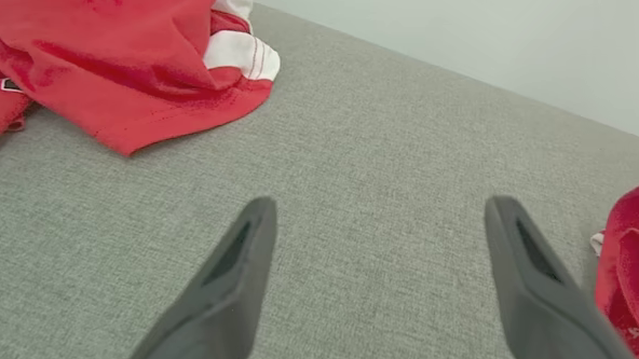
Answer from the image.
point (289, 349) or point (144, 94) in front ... Point (289, 349)
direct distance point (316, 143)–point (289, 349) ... 12 cm
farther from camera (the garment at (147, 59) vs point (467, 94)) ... Point (467, 94)
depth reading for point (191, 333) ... 8 cm
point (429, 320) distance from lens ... 22 cm
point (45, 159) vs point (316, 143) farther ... Point (316, 143)
